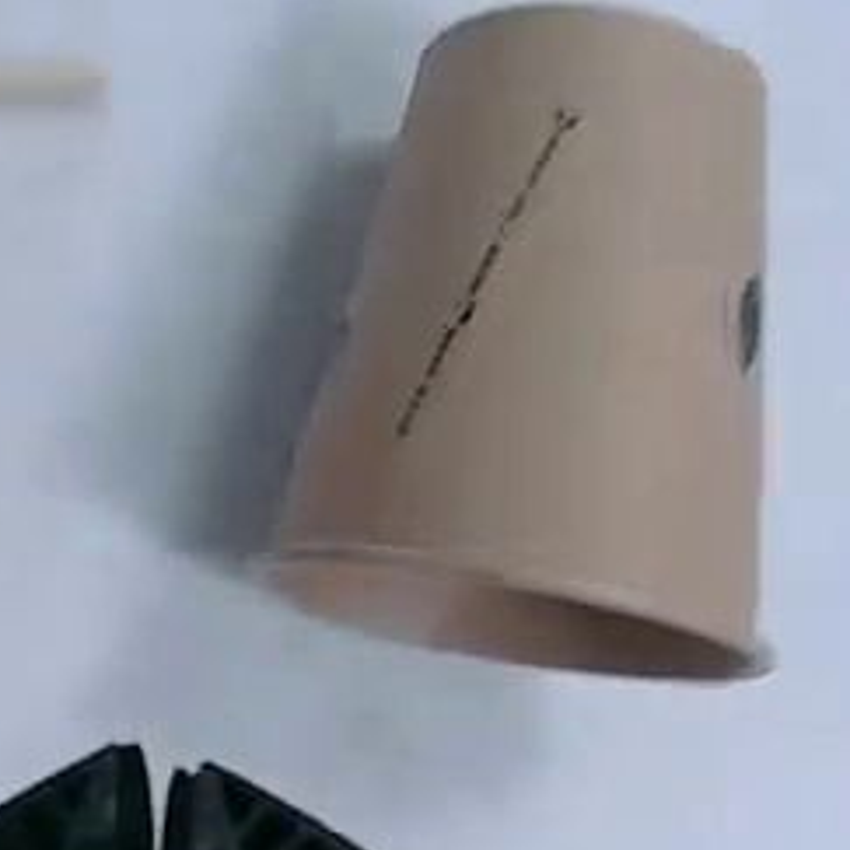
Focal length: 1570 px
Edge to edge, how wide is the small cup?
About 5.7 cm.

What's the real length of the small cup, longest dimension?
About 9.5 cm.

